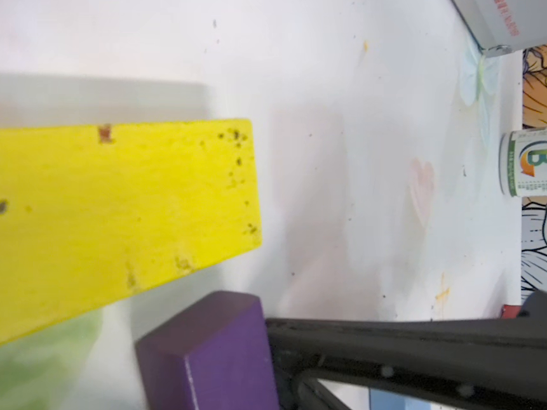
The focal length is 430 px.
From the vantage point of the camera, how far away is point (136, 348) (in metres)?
0.090

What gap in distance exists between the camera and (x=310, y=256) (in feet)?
0.501

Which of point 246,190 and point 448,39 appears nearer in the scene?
point 246,190

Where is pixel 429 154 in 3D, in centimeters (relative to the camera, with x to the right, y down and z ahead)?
(7.9, -2.4, 26.0)

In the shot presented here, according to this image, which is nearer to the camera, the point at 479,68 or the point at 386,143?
the point at 386,143

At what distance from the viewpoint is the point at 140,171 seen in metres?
0.075

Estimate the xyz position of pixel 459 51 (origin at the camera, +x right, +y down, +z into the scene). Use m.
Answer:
(0.108, -0.087, 0.308)

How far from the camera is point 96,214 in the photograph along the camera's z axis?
6.7cm

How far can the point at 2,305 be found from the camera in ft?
0.174

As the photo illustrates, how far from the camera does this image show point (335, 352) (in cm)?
11.7

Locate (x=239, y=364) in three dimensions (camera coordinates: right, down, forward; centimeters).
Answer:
(-0.8, 3.5, 9.8)

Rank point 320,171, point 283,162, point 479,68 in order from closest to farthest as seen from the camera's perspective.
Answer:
1. point 283,162
2. point 320,171
3. point 479,68

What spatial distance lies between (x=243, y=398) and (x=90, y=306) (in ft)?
0.158

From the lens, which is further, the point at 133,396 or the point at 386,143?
the point at 386,143

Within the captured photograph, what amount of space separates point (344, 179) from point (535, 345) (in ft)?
0.255

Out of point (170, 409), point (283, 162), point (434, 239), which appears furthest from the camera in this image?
point (434, 239)

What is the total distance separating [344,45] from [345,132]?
3.0 centimetres

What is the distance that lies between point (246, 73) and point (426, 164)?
0.157 metres

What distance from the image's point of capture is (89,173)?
2.60 inches

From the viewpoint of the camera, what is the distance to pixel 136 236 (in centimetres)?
7.4

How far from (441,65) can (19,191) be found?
0.264 metres

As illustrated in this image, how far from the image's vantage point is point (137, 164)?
74 mm

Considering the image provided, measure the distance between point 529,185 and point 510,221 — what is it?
0.055 meters
